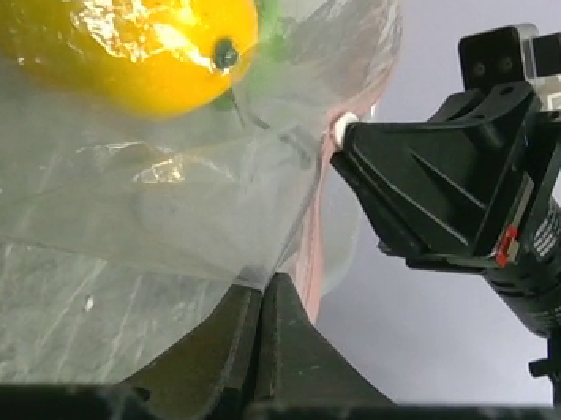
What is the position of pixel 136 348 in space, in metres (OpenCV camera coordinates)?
(-0.099, 0.095, 0.428)

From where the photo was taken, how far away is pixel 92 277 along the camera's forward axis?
0.364m

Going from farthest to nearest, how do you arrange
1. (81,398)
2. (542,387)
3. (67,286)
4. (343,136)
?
(542,387) → (67,286) → (343,136) → (81,398)

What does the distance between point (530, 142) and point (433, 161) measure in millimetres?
63

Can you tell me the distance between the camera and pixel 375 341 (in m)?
0.799

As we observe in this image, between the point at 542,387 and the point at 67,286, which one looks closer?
the point at 67,286

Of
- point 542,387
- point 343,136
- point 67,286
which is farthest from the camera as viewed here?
point 542,387

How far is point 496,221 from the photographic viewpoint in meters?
0.277

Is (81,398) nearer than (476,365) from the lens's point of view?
Yes

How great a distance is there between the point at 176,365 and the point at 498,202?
0.228m

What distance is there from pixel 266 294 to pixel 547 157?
0.224 meters

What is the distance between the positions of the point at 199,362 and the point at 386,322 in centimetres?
73.1

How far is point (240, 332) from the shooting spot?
0.333ft

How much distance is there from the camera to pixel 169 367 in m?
0.087

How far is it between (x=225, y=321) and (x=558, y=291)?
276 mm

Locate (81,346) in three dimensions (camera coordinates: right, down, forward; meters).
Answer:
(-0.117, 0.080, 0.365)

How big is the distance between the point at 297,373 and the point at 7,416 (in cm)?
5.6

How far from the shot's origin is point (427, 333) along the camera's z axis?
77.8cm

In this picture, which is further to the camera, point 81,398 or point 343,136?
point 343,136

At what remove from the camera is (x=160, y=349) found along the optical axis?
0.464 meters

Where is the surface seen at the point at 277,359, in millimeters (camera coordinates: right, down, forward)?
(0, 22, 90)

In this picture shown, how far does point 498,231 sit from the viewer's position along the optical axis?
0.273m

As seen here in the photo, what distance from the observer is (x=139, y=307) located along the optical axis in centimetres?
42.4
